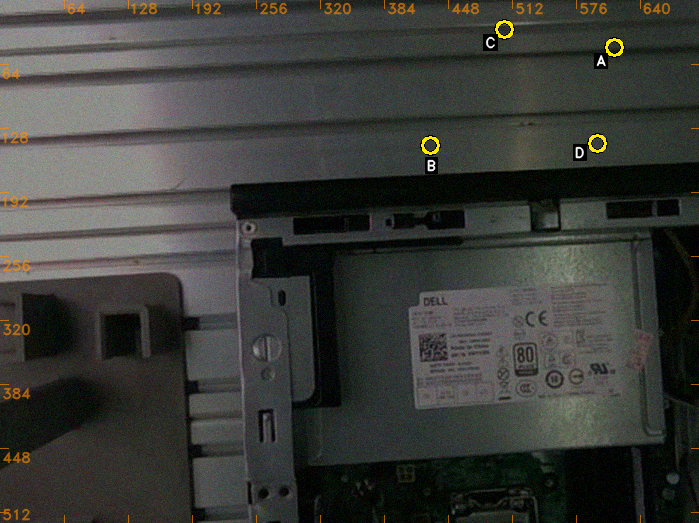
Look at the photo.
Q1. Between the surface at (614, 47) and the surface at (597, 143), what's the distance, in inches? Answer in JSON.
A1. {"value_in": 2.5}

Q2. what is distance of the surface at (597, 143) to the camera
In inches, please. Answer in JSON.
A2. {"value_in": 15.6}

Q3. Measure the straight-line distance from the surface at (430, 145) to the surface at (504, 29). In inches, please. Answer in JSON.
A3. {"value_in": 3.5}

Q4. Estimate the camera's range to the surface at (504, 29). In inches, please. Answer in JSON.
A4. {"value_in": 15.6}

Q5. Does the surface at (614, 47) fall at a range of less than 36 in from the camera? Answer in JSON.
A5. {"value": true}

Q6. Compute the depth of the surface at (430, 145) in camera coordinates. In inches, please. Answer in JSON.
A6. {"value_in": 15.2}

